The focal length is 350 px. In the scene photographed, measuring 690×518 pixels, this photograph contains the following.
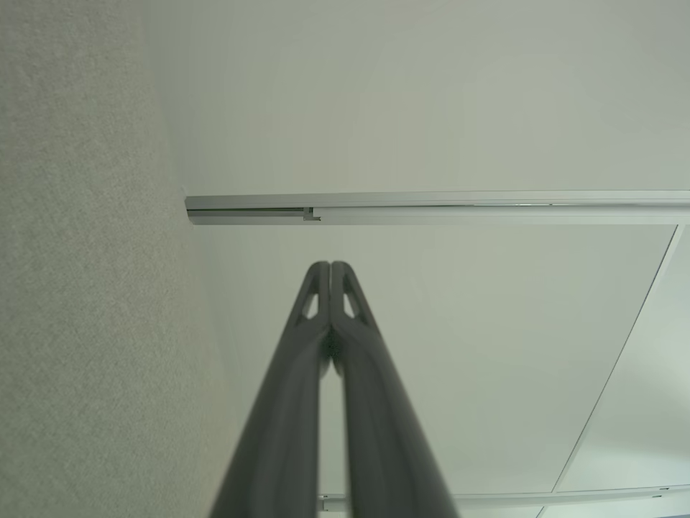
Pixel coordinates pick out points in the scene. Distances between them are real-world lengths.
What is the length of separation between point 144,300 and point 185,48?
0.468 m

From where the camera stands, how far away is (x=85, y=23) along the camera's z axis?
220mm

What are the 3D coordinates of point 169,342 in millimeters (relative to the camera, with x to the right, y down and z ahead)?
(-163, 78, 326)

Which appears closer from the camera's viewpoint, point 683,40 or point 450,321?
point 683,40

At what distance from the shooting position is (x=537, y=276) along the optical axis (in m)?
0.783

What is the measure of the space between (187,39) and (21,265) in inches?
20.61

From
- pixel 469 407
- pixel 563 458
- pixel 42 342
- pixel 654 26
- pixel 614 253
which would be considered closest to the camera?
pixel 42 342

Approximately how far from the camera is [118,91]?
0.260 meters

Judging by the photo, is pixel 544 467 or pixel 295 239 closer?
pixel 295 239

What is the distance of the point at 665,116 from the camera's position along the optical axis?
2.023 ft

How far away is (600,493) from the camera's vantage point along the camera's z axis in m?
1.169

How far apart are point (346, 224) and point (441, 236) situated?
0.659ft

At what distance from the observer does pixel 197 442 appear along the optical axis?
38.1 cm

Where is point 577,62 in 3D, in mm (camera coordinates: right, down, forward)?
(392, -331, 575)

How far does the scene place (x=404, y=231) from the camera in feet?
2.394

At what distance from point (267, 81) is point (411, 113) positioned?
0.826 ft

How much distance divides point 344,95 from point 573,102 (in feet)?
1.321

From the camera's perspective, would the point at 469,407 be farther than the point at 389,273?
Yes

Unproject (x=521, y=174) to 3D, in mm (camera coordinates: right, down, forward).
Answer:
(336, -162, 667)

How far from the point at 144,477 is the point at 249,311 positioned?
549 mm

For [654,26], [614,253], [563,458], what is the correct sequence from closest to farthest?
[654,26]
[614,253]
[563,458]

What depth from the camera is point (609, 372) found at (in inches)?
36.10

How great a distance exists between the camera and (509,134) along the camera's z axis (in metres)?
0.631
